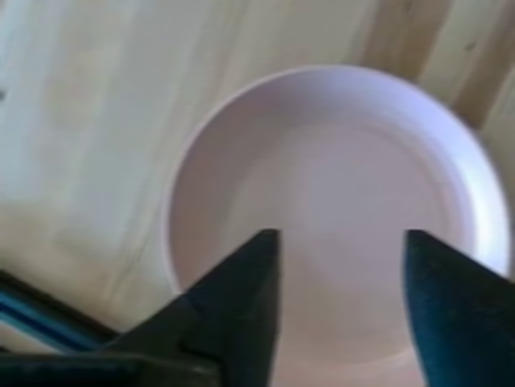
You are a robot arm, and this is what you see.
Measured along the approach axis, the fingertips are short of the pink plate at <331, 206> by 7.6 inches.
